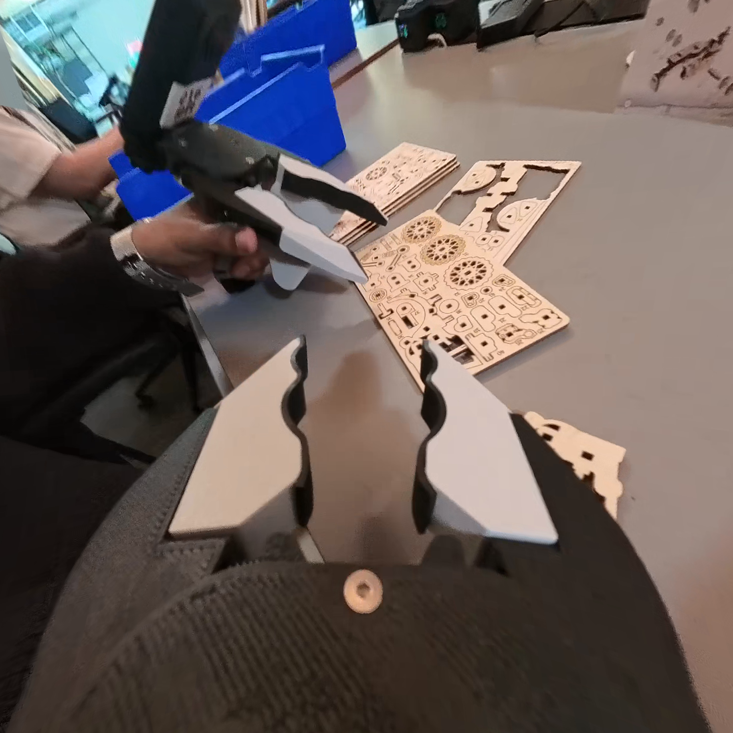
Pick the farther one: the spot at pixel (694, 447) or the spot at pixel (120, 49). Use a full sentence.
Between the spot at pixel (694, 447) and the spot at pixel (120, 49), the one lying at greater depth is the spot at pixel (120, 49).

Are the camera and the spot at pixel (606, 328) more than 8.3 cm apart?
Yes.

Need to know if the spot at pixel (619, 61) is further from the camera than the spot at pixel (59, 70).
No.

Tell me the distance from the viewpoint to the spot at pixel (104, 487). Use a full sentence.
The distance between the lens and the spot at pixel (104, 487) is 22.8 cm.

What's the depth to the spot at pixel (659, 470)? Use a full sentence.
Judging by eye, the spot at pixel (659, 470) is 13.3 cm from the camera.

